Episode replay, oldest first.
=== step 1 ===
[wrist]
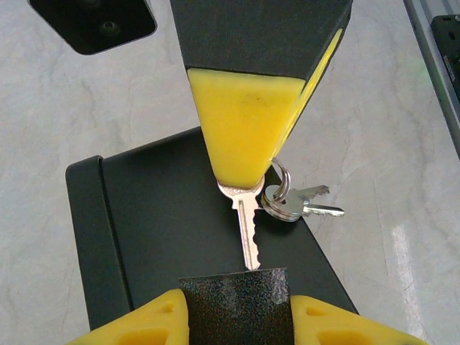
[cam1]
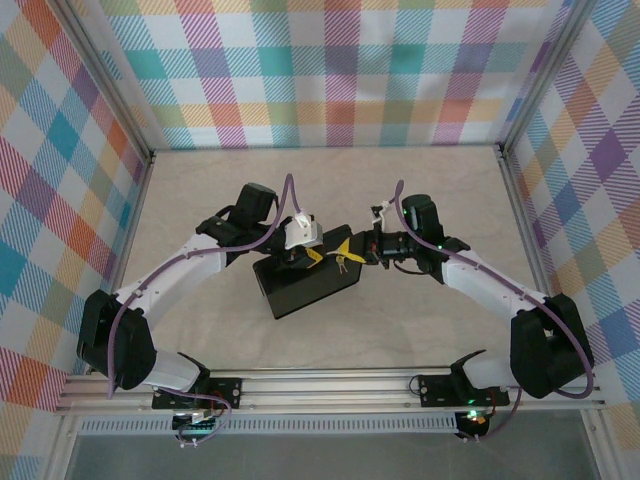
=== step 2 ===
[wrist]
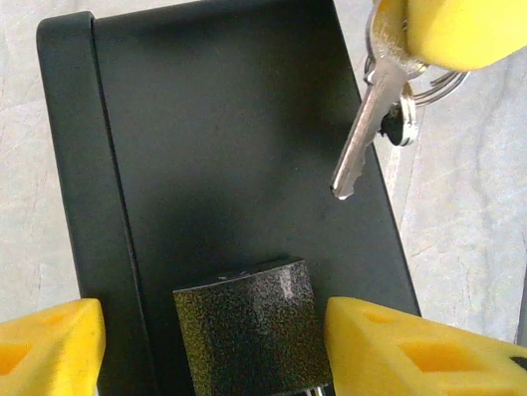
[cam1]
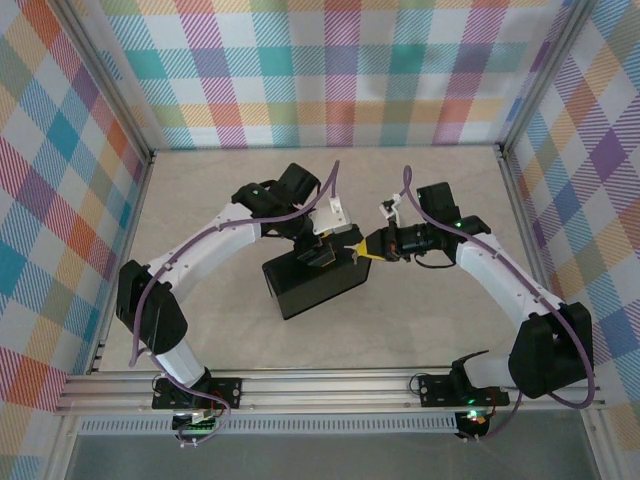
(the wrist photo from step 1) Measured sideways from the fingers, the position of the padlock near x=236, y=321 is 0.2 cm to the left.
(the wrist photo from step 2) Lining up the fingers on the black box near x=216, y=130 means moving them 0.1 cm to the right and 3.6 cm up.
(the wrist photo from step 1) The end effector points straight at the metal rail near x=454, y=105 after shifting 24.9 cm to the right and 0.5 cm up.
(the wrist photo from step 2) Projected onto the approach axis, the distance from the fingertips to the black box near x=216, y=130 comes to 3.0 cm.
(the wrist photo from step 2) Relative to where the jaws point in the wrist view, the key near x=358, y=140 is 4.6 cm up.
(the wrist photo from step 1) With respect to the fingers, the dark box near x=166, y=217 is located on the left.
